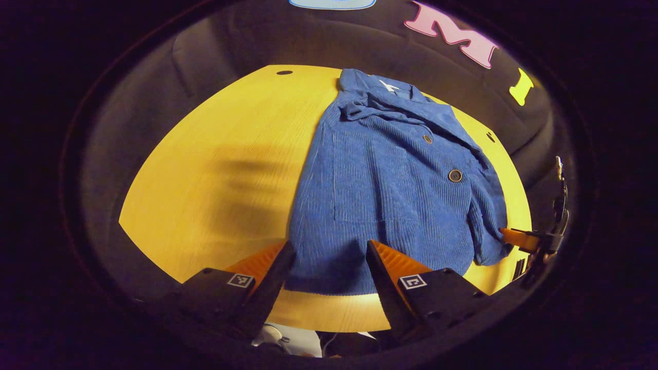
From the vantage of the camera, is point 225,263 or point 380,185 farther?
point 380,185

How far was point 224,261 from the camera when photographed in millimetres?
132

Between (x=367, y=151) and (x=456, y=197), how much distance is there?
153 millimetres

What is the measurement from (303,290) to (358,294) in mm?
53

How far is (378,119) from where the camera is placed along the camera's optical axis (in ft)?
0.80

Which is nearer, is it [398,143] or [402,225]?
[402,225]

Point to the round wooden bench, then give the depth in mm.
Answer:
(220, 169), 190 mm

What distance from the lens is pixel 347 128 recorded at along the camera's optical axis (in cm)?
24.6

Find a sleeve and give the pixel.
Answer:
[488, 216]

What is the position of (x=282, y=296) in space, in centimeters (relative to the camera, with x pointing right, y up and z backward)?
(-4.5, -11.7, -12.2)

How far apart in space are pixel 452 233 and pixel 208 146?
0.40m

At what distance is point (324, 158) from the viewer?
0.21m

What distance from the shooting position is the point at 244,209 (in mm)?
166

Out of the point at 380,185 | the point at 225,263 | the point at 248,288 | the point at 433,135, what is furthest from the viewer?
the point at 433,135

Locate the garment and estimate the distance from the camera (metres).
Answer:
[391,195], 0.182 metres

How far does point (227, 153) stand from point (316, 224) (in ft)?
0.57

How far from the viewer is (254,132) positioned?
0.761 feet

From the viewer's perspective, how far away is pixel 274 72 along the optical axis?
39.7cm

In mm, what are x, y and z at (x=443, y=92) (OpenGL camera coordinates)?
(409, 395, -377)

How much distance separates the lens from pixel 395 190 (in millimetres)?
187
